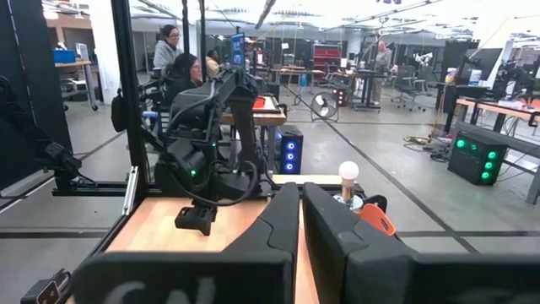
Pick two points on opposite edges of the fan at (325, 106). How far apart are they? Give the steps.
True size ~ 58.6 cm
Edge pixels: (310, 106), (337, 106)
Size in the image = 337 - 310 = 27 px
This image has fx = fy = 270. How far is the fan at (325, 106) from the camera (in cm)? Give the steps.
Distance from the camera = focal length * true size / size in the image = 270 * 58.6 / 27 = 586.0 cm
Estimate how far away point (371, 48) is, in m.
5.197
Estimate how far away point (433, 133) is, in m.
4.707
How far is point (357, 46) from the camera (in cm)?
521.8
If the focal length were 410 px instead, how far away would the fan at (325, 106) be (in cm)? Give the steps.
Distance from the camera = focal length * true size / size in the image = 410 * 58.6 / 27 = 889.9 cm
